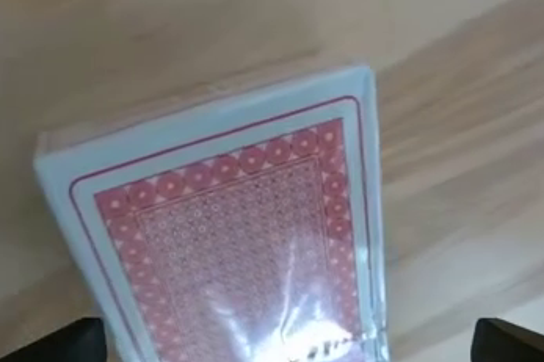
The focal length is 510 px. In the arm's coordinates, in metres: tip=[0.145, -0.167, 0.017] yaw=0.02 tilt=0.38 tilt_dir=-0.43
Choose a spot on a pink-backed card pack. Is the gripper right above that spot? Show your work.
Pink-backed card pack: at (215, 202)
Where the gripper would land: (254, 285)
Gap right in the picture ≈ -0.010 m
Gap up in the picture ≈ 0.024 m
Picture right, in the arm's axes = (cos(yaw), sin(yaw)) = (cos(0.02), sin(0.02)) = (1.000, 0.020)
Picture up, in the arm's axes = (-sin(yaw), cos(yaw)) = (-0.020, 1.000)
Move = gap right · picture right + gap up · picture up = -0.010 · (1.000, 0.020) + 0.024 · (-0.020, 1.000) = (-0.010, 0.024) m
Goal = tip + move = (0.145, -0.167) + (-0.010, 0.024) = (0.135, -0.143) m
Length of the move = √((-0.010)² + 0.024²) = 0.026 m
Lined up (within 0.02 m)? 0.026 ≥ 0.02, so no
